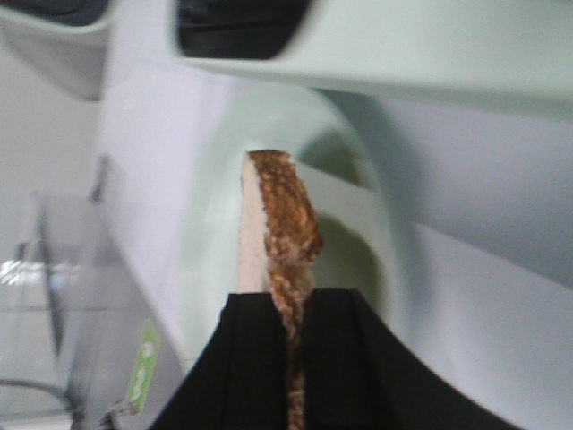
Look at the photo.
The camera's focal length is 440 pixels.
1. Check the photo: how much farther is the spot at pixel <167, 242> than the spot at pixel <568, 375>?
approximately 11.2 in
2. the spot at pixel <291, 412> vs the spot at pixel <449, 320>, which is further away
the spot at pixel <449, 320>
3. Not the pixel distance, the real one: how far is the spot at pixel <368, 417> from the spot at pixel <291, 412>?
approximately 0.7 in
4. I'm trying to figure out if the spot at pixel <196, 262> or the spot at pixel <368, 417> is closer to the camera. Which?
the spot at pixel <368, 417>
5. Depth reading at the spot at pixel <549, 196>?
approximately 5.2 in
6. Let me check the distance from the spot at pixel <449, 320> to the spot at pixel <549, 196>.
approximately 2.1 in
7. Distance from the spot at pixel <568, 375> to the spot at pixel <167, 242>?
approximately 13.4 in
